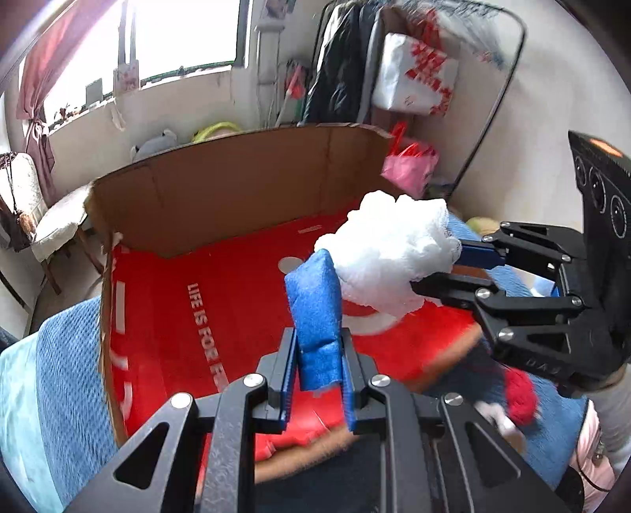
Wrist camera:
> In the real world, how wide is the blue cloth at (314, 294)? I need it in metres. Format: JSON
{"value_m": 0.023}
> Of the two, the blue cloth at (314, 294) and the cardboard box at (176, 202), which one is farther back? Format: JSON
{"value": "cardboard box"}
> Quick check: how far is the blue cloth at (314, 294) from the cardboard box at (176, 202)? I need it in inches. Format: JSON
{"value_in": 8.1}
